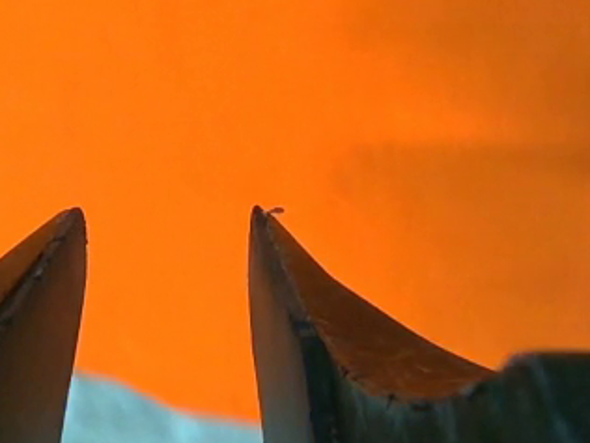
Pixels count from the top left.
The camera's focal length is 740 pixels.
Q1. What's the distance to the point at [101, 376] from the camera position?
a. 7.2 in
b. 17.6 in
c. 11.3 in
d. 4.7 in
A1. c

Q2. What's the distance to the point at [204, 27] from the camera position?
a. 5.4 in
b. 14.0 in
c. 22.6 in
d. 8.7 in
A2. d

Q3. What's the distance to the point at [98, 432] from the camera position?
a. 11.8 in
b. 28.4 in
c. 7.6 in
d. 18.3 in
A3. a

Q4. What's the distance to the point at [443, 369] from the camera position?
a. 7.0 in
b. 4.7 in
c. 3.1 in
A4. c

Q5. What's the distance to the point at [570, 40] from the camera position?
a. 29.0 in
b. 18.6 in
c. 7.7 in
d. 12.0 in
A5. c

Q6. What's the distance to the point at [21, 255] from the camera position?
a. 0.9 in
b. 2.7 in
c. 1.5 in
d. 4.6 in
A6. d

